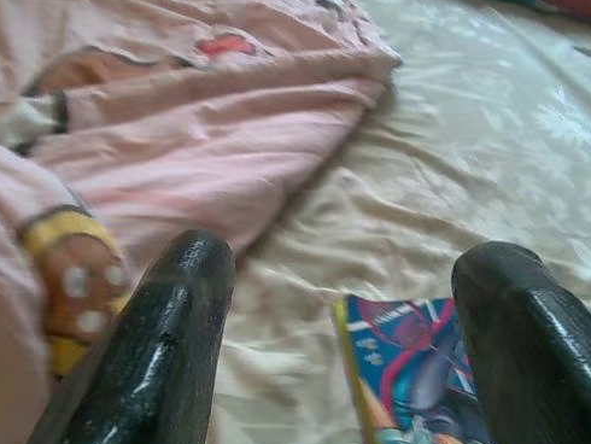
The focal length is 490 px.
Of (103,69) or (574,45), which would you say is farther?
(574,45)

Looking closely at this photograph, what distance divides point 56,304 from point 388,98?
47.3 centimetres

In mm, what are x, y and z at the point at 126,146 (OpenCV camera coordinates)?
(-125, -55, 364)

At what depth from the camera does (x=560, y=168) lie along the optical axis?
22.55 inches

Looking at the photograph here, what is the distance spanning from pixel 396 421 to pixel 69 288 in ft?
0.632

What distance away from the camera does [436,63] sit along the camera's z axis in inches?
27.75

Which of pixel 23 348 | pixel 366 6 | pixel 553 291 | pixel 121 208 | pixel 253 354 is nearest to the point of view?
pixel 553 291

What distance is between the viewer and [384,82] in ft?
1.810

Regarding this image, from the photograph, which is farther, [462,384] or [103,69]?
[103,69]

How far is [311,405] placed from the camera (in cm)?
28.4

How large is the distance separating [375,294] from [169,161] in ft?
0.582

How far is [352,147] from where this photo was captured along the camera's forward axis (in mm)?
495

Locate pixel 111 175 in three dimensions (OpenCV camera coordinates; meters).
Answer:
(-0.114, -0.028, 0.304)

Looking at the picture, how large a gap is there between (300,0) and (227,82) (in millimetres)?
349

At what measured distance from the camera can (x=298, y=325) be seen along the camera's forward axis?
32.4 cm

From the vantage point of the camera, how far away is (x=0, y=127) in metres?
0.346

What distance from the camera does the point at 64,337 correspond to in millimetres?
218

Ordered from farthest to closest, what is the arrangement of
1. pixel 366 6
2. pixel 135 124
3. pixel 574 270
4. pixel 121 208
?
pixel 366 6 → pixel 574 270 → pixel 135 124 → pixel 121 208

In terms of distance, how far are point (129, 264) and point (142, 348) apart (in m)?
0.206

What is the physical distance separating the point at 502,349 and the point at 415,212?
14.76 inches

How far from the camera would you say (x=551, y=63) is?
807 millimetres

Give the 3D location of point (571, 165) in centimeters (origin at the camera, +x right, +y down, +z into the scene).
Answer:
(33.4, -6.8, 58.4)
